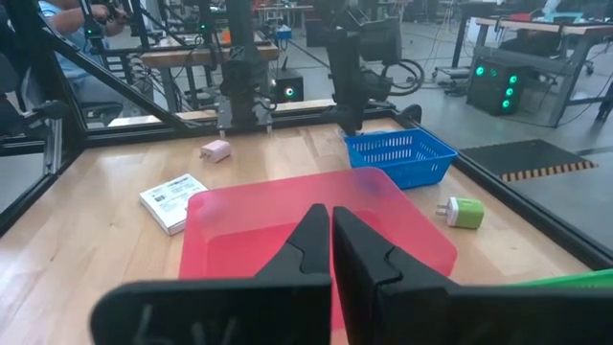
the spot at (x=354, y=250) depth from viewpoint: 7 centimeters
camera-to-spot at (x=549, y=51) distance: 297 centimeters
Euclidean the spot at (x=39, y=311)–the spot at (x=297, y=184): 31 centimeters
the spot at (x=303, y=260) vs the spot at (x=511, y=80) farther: the spot at (x=511, y=80)
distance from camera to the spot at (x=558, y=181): 213 centimeters
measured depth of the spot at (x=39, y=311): 32 centimeters
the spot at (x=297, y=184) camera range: 41 centimeters
